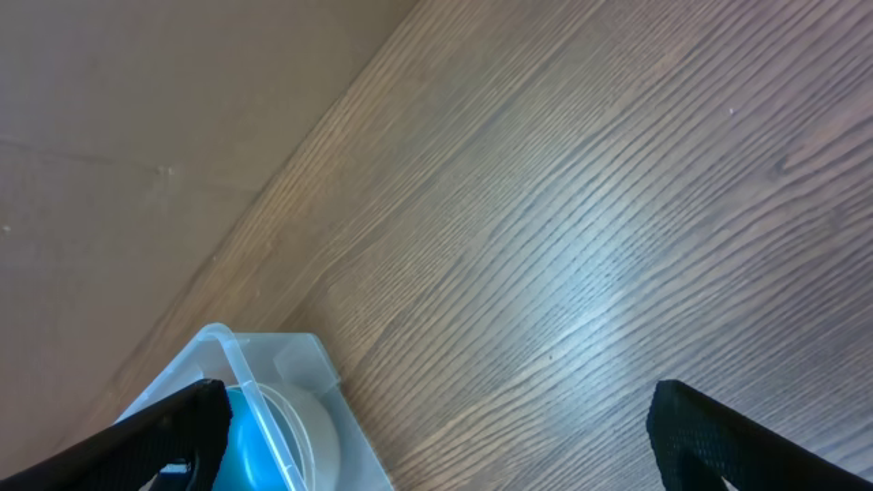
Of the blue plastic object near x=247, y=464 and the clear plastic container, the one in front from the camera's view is the clear plastic container.
